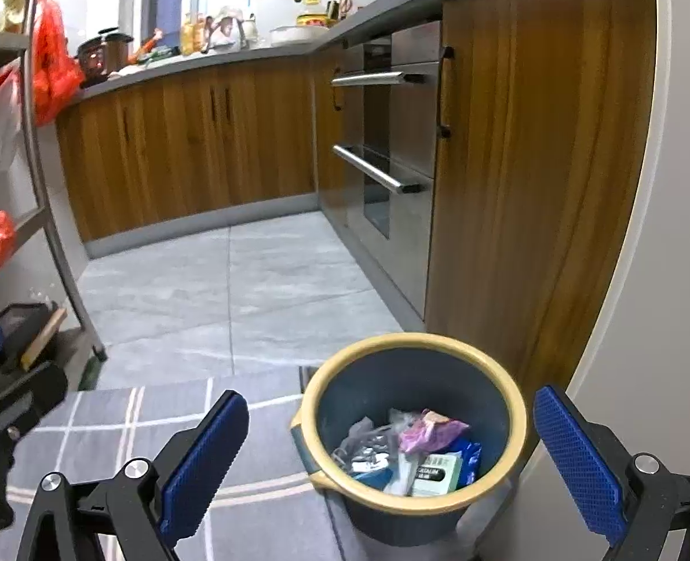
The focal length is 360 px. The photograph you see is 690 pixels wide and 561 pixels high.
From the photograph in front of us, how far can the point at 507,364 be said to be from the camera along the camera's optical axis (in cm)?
47.2

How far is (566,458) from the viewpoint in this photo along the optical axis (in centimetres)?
7.3

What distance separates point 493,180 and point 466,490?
37.7cm

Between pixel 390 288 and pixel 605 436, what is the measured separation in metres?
0.868

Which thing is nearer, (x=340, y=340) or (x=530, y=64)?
(x=530, y=64)

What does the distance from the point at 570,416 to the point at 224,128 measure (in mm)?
1589

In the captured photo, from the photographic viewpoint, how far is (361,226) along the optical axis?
1.060 m

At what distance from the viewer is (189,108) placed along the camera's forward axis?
1285mm

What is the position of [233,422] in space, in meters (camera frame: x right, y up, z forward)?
(-0.034, -0.042, 0.098)

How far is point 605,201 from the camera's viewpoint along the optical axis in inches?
10.48

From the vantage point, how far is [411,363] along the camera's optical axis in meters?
0.491

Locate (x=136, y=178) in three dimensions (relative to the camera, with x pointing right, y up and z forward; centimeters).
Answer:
(-94.7, 45.2, 135.4)

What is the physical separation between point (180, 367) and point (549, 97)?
36.54 inches

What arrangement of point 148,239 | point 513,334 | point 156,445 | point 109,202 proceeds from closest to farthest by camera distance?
point 156,445 < point 513,334 < point 109,202 < point 148,239

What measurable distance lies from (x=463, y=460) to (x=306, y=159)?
1431 mm

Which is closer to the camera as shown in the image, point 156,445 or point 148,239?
point 156,445

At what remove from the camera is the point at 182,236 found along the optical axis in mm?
1558

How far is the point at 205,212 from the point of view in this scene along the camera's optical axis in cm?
154.2

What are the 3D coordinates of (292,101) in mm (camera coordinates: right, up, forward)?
(-247, 777, 1407)

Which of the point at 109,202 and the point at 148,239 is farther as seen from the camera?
the point at 148,239

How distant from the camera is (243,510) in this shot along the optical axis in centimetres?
30.6

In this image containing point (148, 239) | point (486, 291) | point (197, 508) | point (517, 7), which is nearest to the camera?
point (197, 508)

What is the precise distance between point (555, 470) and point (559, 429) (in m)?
0.240
